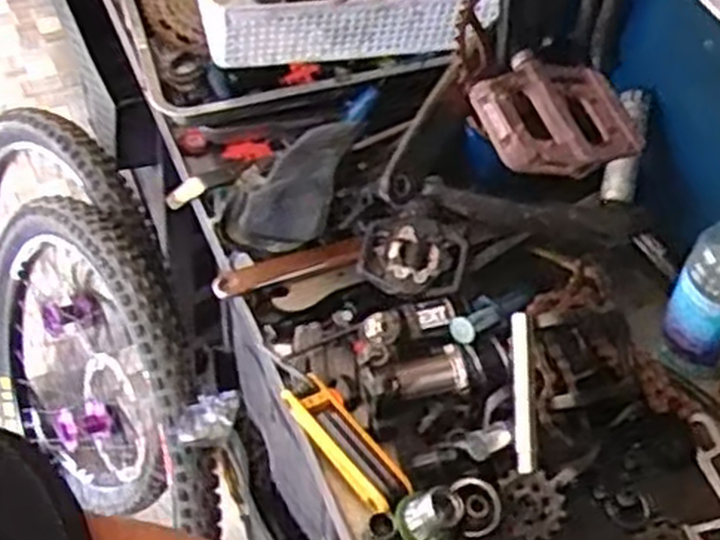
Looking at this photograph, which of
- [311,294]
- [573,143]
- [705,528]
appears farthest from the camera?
[311,294]

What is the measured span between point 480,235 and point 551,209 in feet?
0.226

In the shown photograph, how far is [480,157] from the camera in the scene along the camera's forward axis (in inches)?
35.54

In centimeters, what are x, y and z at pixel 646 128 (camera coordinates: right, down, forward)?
(27.3, -13.6, 87.9)

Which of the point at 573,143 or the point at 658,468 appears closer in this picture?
the point at 573,143

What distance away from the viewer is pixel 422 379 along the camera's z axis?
774 mm

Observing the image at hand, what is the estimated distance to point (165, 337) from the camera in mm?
1073

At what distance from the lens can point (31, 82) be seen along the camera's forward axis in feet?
7.352

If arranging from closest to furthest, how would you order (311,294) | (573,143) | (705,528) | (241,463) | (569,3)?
1. (573,143)
2. (705,528)
3. (311,294)
4. (569,3)
5. (241,463)

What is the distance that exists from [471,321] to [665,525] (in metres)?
0.223

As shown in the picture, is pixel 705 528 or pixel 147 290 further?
pixel 147 290

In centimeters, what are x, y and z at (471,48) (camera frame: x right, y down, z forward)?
(10.5, -21.0, 85.7)

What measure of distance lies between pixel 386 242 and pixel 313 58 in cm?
21.8

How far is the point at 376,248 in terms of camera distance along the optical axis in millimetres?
833

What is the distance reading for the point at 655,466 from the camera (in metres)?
0.756

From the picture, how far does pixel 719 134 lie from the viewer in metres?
0.818

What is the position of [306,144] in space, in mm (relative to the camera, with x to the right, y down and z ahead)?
(-48, -113, 805)

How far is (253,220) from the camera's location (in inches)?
32.12

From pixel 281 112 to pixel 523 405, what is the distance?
396 mm

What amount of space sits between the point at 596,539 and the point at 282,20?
53.7cm

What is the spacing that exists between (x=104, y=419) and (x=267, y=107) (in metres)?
0.641

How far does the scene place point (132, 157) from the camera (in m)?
1.312

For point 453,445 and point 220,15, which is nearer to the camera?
point 453,445
